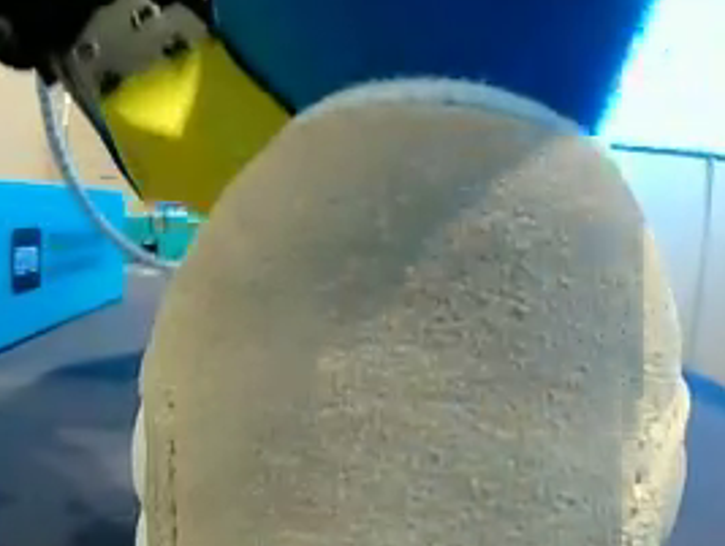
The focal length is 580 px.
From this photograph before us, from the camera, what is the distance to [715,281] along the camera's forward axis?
2.082 m

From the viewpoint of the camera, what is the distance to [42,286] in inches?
18.96

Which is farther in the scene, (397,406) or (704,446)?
(704,446)

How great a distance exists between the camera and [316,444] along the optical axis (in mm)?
61

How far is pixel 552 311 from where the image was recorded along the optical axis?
63mm

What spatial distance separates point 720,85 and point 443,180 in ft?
5.638

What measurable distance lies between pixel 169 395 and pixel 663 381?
6.4 cm

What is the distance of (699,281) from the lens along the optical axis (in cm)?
208.9

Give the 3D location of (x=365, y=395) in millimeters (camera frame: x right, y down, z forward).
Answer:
(0, 13, 62)

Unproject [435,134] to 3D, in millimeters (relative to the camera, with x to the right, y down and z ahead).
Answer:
(8, -16, 66)

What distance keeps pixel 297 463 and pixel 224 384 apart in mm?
13

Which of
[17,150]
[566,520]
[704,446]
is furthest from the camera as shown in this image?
[17,150]

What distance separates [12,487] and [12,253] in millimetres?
289

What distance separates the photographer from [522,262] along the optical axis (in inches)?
2.51

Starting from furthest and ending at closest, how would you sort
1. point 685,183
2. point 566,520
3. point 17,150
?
1. point 17,150
2. point 685,183
3. point 566,520

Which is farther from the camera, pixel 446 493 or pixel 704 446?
pixel 704 446

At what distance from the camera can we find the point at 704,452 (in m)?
0.283

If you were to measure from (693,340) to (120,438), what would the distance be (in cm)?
238.3

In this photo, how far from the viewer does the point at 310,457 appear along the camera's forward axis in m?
0.061

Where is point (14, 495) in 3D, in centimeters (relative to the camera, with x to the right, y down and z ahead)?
(-14.5, 8.4, 19.1)

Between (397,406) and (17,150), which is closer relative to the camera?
(397,406)

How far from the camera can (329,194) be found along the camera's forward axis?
6.6cm

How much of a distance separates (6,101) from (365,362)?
9.447 feet
